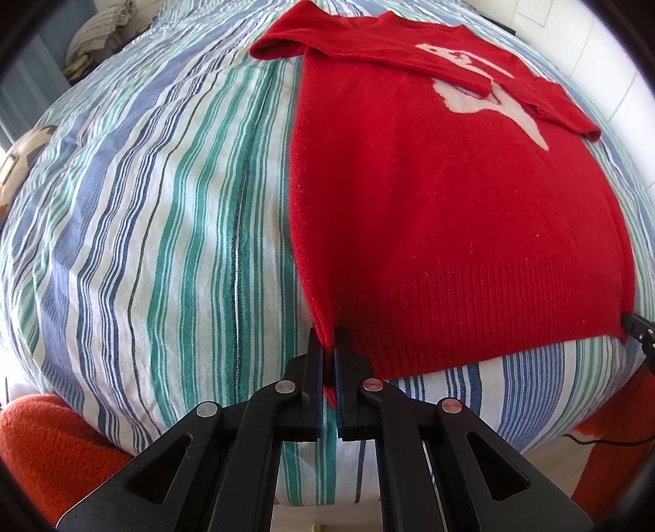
- I want to know how far the surface at <320, 295> is from the camera.
- Looking through the camera, the surface at <320, 295> is about 4.2 inches away.
- Is the surface at <452, 168> less than 3 inches from the camera? Answer yes or no.
- no
- For this image, determine the depth of the surface at <368, 256>.
- The camera is separated from the surface at <368, 256> by 4.4 inches.
